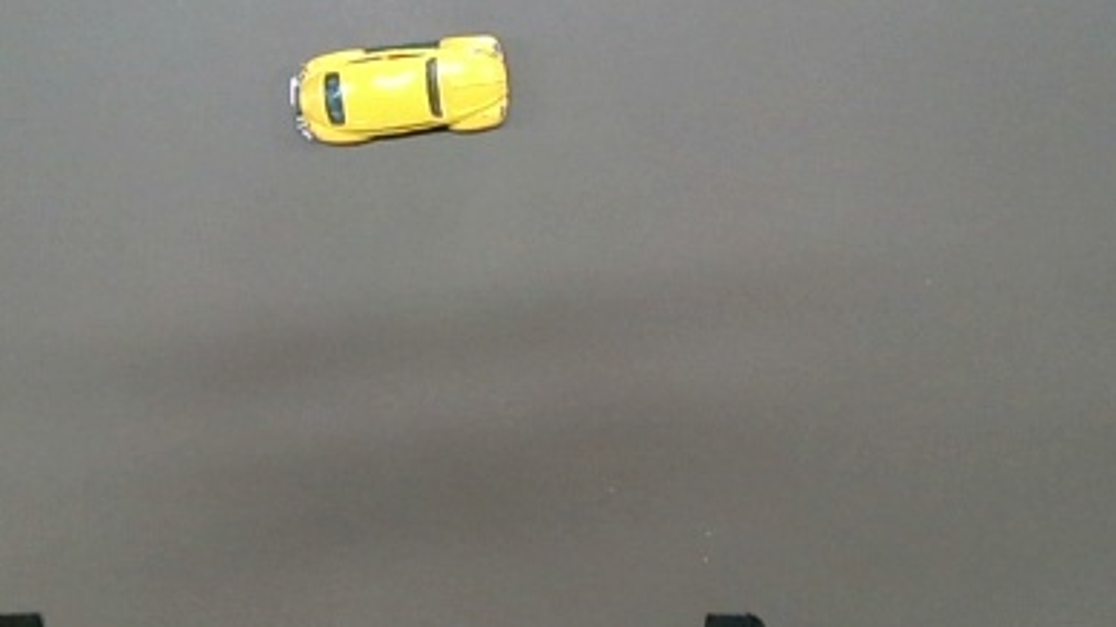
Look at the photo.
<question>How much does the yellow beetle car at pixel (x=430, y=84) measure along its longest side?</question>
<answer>about 111 mm</answer>
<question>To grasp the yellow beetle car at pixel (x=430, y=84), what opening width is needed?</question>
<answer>about 43 mm</answer>
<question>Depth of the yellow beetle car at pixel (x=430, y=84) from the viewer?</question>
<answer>about 556 mm</answer>
